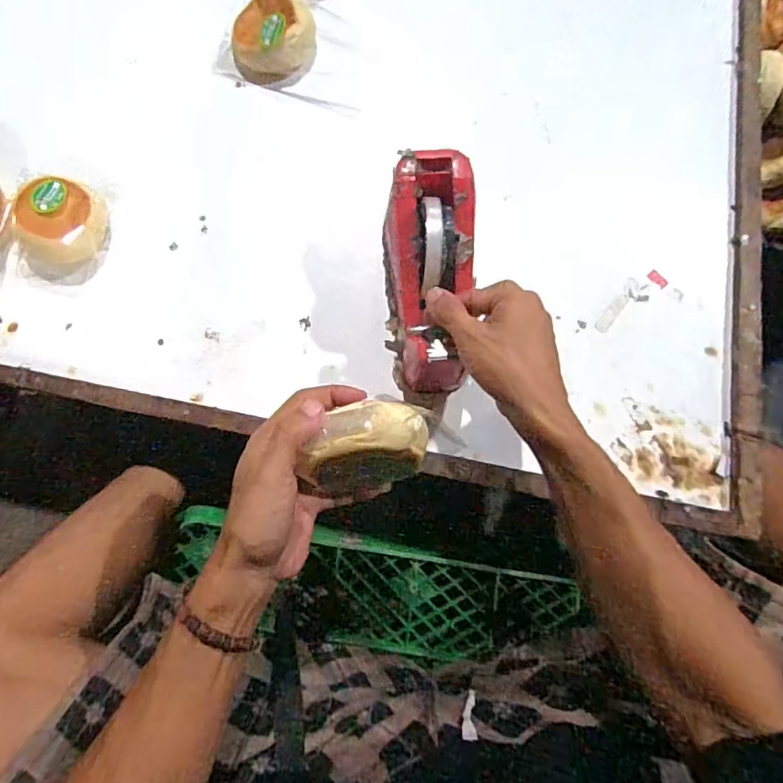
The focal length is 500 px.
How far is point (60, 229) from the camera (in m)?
0.493
